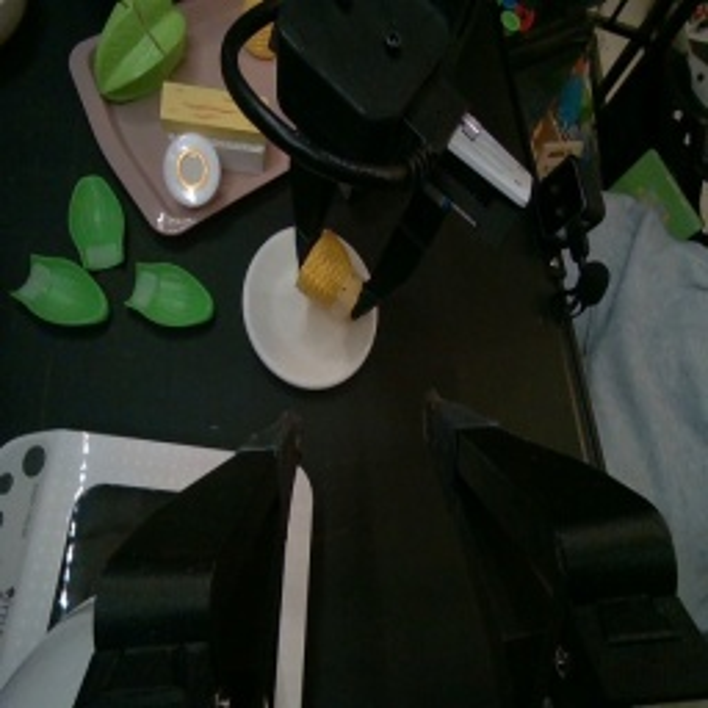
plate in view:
Y
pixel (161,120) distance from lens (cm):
34
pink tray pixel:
(125,125)
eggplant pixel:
Eggplant not visible
